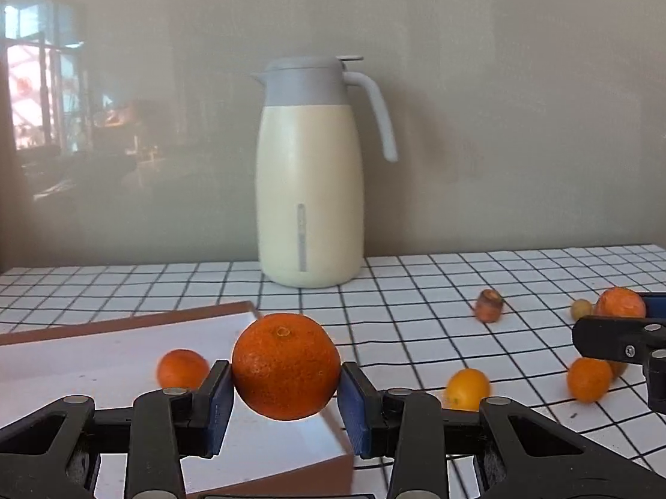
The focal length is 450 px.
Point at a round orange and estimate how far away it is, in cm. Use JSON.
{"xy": [286, 367], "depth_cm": 13.5}
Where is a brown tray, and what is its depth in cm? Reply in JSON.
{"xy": [7, 395], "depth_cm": 32.0}
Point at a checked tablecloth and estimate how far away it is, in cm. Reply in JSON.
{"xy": [408, 288], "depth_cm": 52.3}
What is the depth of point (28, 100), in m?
0.596
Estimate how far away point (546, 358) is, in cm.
35.8
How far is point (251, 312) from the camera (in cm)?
39.4
